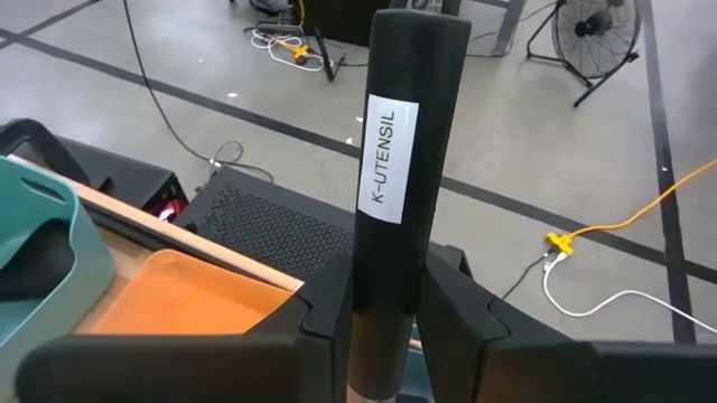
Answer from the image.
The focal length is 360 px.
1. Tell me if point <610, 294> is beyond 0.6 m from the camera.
yes
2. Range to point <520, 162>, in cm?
177.1 cm
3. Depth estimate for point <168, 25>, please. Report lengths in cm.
240.7 cm
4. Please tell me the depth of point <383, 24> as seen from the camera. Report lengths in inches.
2.9 in
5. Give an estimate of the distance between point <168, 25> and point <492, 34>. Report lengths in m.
2.180 m
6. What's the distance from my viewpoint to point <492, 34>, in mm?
2439 mm
